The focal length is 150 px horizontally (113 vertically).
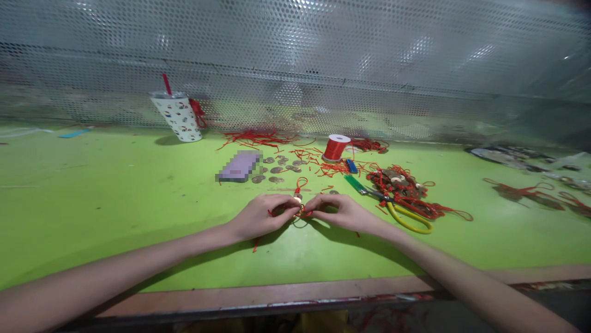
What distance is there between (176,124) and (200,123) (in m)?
0.070

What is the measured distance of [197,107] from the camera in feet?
1.521

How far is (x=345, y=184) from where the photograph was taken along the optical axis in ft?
1.278

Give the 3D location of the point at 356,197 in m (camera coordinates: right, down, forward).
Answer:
(0.142, 0.102, 0.356)

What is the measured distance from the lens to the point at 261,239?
24.5 centimetres

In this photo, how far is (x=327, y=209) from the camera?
0.309m

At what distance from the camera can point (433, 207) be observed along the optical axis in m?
0.344

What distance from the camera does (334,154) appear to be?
484 mm

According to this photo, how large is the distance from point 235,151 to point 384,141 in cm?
65.7

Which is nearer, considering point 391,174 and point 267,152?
point 391,174

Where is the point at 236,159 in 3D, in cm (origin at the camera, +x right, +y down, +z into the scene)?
(-18.2, -2.4, 43.2)

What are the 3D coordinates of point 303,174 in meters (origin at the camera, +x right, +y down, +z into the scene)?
(0.016, 0.032, 0.414)

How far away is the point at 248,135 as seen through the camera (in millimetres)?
582

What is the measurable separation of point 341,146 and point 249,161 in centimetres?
28.9

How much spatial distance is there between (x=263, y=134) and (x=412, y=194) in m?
0.566

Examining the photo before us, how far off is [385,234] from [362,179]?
0.227 m

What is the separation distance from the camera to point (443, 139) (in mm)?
788

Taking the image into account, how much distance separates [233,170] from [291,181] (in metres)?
0.161

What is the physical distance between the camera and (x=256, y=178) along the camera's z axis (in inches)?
14.76
